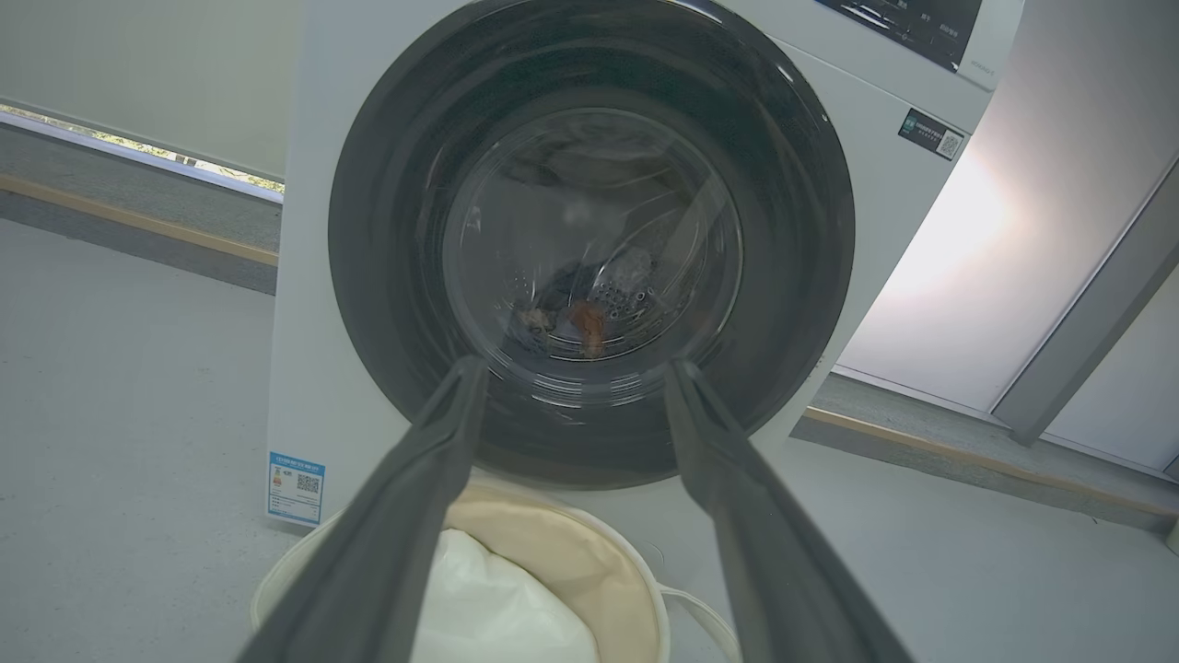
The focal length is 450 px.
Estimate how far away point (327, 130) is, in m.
0.388
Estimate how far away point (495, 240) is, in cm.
46.7
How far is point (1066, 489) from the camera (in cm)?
146.9
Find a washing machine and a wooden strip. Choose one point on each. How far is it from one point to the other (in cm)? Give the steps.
Washing machine: pixel (615, 185), depth ≈ 44.8 cm
Wooden strip: pixel (243, 250), depth ≈ 109.2 cm
Difference in the image plane ≈ 86.8 cm
Depth difference = 109.2 − 44.8 = 64.4 cm
Straight-line distance = √(difference in the image plane² + depth difference²) = √(86.8² + 64.4²) = 108.1 cm
